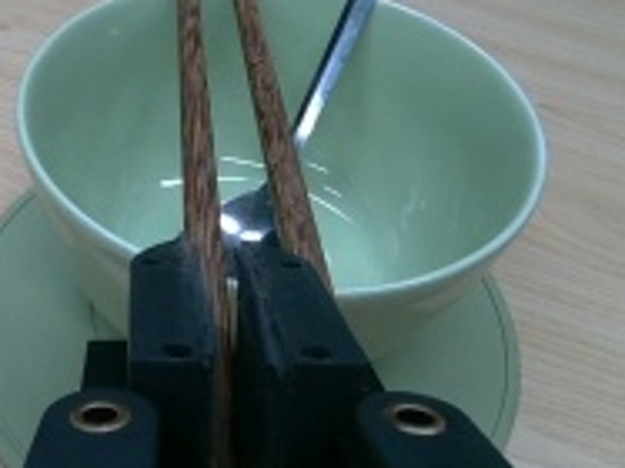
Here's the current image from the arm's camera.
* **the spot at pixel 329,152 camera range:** 232 mm.
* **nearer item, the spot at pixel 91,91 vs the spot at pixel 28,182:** The spot at pixel 91,91.
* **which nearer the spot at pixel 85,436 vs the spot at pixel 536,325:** The spot at pixel 85,436.
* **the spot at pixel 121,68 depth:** 200 mm.
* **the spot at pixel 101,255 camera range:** 137 mm.
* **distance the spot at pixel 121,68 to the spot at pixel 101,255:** 81 mm.
